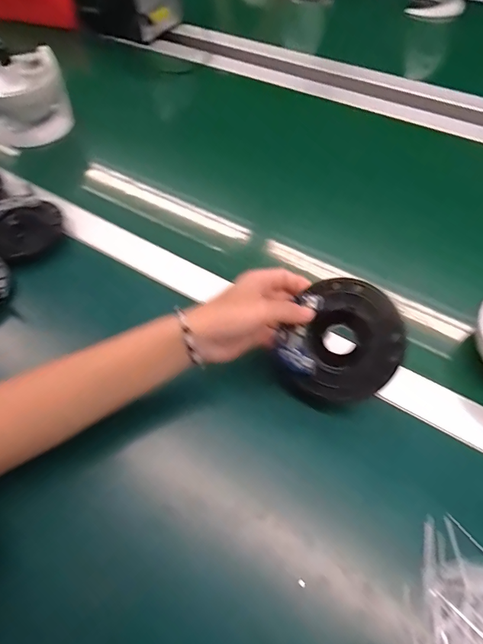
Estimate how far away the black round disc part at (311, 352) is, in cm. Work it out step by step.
Edge pixels: (274, 344), (407, 344)
True span: about 11.3 cm
Apparent span = 407 - 274 = 133 px
Focal length: about 410 px
Distance = focal length * true span / apparent span = 410 * 11.3 / 133 = 34.8 cm
